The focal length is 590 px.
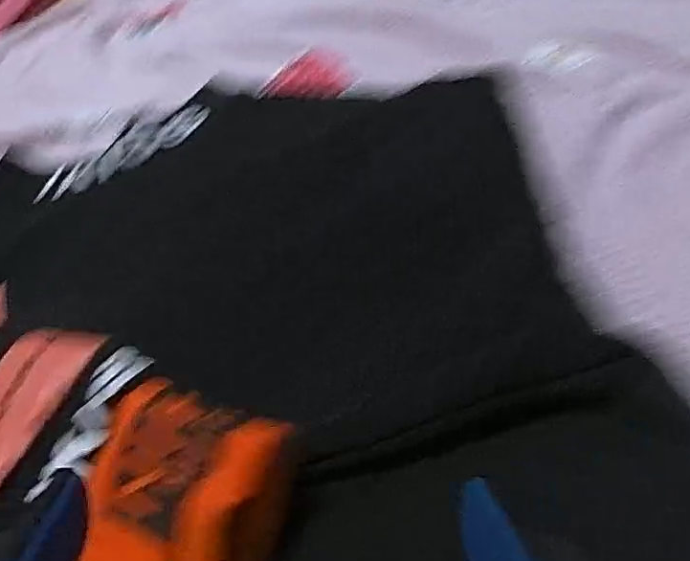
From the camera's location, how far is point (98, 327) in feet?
0.685

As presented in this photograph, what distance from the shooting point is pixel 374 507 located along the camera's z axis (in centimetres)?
14.7

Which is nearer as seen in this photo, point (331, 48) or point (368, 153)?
point (368, 153)

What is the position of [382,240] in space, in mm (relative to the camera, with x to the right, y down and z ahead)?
(13, -14, 207)

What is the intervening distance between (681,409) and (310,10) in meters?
0.362

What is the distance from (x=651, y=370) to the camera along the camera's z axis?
0.152 m

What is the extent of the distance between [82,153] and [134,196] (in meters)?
0.092

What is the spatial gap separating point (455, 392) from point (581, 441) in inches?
1.55

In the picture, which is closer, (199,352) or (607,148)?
(199,352)

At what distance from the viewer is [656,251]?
0.630 feet

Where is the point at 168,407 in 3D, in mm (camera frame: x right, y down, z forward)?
(-49, 35, 155)

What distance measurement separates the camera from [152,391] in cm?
16.2

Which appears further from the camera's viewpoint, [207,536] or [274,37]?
[274,37]

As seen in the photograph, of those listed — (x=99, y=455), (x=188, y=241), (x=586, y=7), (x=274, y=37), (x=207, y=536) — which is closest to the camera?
(x=207, y=536)

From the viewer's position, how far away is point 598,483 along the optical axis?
0.456 feet

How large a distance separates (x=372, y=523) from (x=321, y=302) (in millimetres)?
78

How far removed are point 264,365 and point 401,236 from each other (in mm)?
65

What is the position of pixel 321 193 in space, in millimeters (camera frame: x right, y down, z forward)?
(-9, -34, 230)

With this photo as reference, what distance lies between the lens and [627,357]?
0.515ft

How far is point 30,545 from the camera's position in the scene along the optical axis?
3.02 inches

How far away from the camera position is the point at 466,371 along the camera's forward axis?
167mm

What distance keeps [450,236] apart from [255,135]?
120 mm

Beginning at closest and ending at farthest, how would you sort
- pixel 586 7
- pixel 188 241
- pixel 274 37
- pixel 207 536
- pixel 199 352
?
pixel 207 536
pixel 199 352
pixel 188 241
pixel 586 7
pixel 274 37
